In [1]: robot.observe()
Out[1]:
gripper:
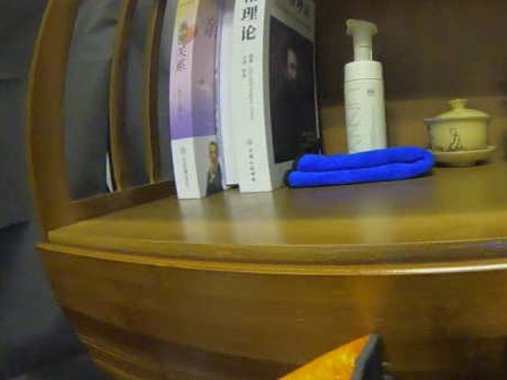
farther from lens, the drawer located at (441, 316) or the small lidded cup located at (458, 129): The small lidded cup
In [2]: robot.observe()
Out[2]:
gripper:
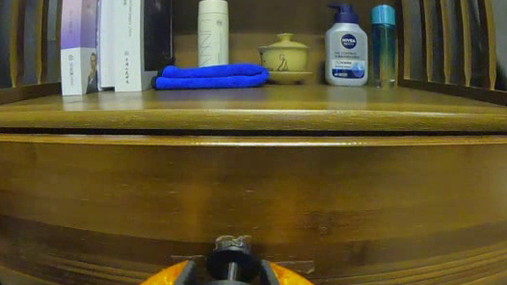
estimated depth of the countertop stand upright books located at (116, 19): 0.317m
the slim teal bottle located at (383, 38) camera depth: 0.405m
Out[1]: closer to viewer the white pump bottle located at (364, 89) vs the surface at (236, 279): The surface at (236, 279)
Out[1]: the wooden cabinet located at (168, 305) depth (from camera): 0.197m
